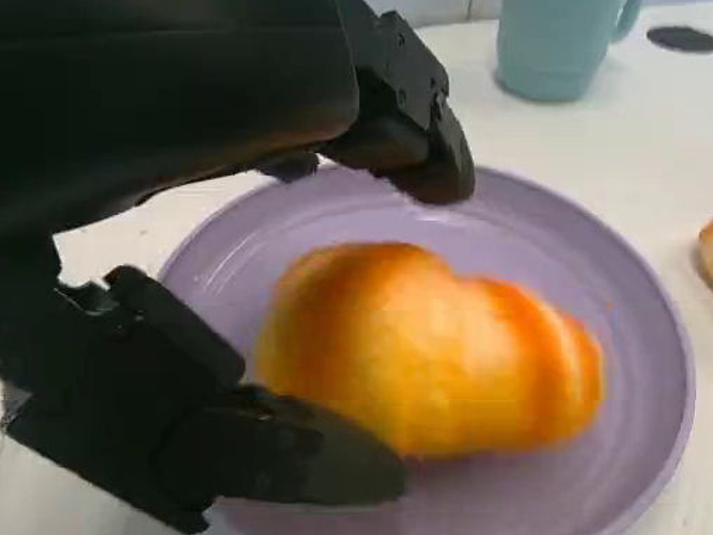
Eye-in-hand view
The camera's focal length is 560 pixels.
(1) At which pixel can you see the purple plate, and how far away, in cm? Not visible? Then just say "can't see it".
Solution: (640, 308), 21 cm
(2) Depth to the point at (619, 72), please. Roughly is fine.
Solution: 37 cm
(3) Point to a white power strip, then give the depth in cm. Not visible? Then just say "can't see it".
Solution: can't see it
